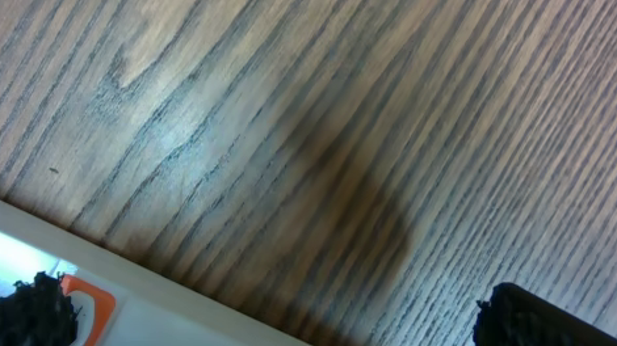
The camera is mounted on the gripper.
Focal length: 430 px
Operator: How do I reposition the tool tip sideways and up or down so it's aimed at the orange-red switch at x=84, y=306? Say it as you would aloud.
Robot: left: five centimetres, down: one centimetre
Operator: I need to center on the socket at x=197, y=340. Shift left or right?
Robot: left
